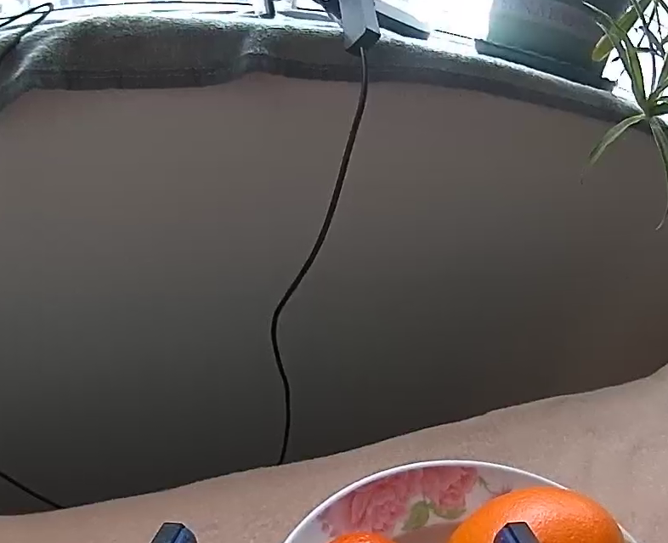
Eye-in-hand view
Distance, the spot at (356, 10) to the spot at (619, 8)? [mm] 232 millimeters
Is it the spot at (356, 10) or the spot at (619, 8) that's closer to the camera? The spot at (356, 10)
Give the depth of the spot at (66, 363) relative to the camera. [mm] 309 millimeters
For this photo, is the spot at (272, 55) or the spot at (124, 460) closer to the camera? The spot at (272, 55)
